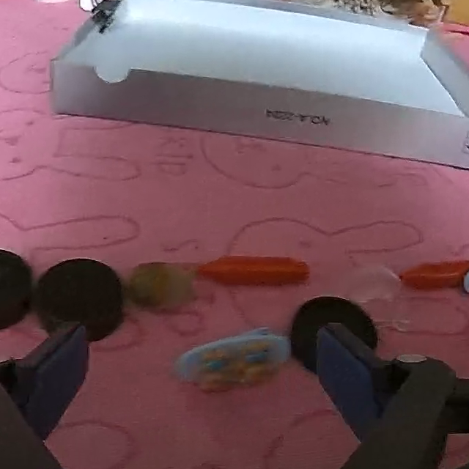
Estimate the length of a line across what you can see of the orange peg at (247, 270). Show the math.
Physical size ≈ 4.6 cm
Edge pixels: (197, 270), (308, 270)
Size in pixels = 308 − 197 = 111 px
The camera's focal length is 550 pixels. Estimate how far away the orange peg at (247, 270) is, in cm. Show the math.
Distance from the camera = focal length × physical size ÷ size in pixels = 550 × 4.6 ÷ 111 = 22.8 cm
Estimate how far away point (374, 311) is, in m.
0.215
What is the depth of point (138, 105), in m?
0.318
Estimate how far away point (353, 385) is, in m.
0.109
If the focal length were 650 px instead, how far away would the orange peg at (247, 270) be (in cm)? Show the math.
Distance from the camera = focal length × physical size ÷ size in pixels = 650 × 4.6 ÷ 111 = 26.9 cm
